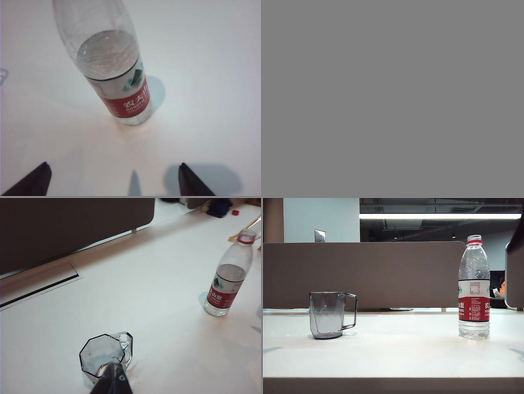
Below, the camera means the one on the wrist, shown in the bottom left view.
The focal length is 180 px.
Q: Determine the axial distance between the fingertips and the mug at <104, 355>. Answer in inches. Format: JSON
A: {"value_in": 9}
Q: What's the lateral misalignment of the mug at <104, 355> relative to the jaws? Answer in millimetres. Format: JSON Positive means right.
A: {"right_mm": -56}
